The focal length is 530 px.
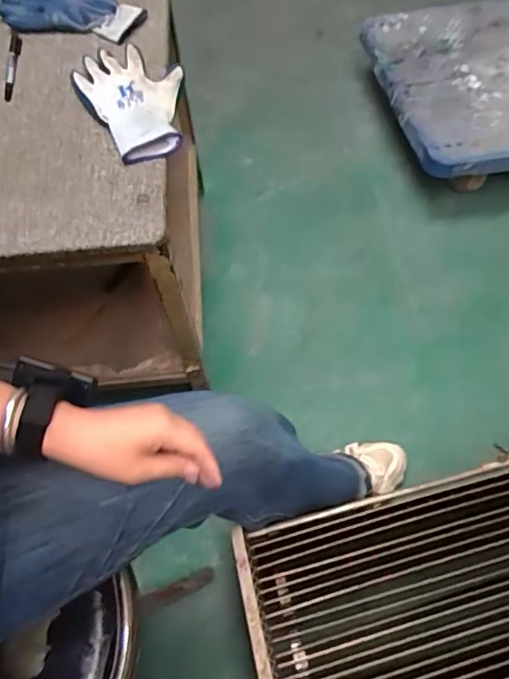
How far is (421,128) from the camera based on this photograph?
118.9 cm

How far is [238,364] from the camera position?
1.084 metres

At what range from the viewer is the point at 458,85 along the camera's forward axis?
1.287 metres

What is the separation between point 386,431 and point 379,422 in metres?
0.020

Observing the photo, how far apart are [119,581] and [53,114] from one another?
58.4cm

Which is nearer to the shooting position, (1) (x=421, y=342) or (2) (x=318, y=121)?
(1) (x=421, y=342)

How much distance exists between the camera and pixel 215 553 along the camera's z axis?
3.062 ft

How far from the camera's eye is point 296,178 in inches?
52.17

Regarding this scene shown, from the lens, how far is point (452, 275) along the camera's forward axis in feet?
3.876

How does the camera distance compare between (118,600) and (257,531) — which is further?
(257,531)

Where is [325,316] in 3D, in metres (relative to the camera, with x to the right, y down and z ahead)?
(0.153, -0.050, 1.126)

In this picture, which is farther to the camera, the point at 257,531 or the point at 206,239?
the point at 206,239

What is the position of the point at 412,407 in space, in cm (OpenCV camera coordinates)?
(30.8, 13.3, 101.3)

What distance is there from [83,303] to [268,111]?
2.825 feet

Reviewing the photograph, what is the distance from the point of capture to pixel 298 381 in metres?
1.063

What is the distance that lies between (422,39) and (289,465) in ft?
4.197

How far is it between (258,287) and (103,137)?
0.548m

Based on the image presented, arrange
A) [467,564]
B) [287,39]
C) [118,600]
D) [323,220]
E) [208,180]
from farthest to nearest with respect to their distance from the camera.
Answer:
[287,39], [208,180], [323,220], [467,564], [118,600]

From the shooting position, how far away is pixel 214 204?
4.385ft

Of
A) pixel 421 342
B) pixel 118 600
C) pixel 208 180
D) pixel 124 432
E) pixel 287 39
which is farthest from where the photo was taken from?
pixel 287 39

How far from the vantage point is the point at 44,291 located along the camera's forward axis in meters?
1.027

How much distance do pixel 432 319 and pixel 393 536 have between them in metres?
0.569

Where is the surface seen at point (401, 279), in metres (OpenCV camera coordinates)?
(0.332, -0.134, 1.176)
